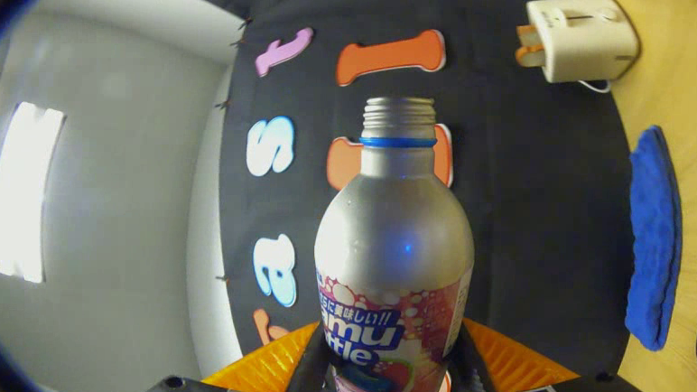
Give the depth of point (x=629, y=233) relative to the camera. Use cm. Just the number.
32
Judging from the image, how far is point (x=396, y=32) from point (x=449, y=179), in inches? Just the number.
17
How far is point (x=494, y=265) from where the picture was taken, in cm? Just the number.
45
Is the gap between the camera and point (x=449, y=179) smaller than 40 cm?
no
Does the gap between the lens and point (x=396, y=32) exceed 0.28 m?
yes
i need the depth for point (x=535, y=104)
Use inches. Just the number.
19
